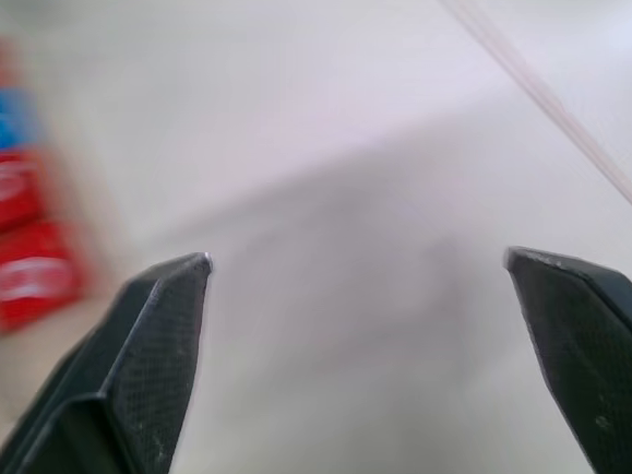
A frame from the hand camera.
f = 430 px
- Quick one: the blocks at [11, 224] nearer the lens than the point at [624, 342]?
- no
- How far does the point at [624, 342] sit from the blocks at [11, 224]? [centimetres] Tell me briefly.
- Close to 17.8 centimeters.
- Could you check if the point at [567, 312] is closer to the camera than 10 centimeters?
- yes
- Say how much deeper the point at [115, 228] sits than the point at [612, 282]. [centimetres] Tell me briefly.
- Close to 9.0 centimeters.
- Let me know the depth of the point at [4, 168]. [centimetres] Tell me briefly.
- Close to 15.9 centimeters.
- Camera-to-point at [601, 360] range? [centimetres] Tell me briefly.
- About 7.0 centimeters from the camera.
